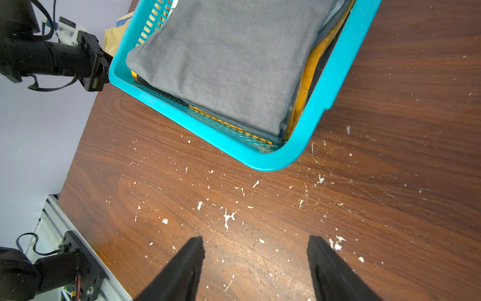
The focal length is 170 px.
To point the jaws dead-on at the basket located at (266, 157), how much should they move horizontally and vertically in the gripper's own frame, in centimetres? Right 1.8 centimetres and up 2.3 centimetres
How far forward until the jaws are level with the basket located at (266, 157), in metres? 0.057 metres
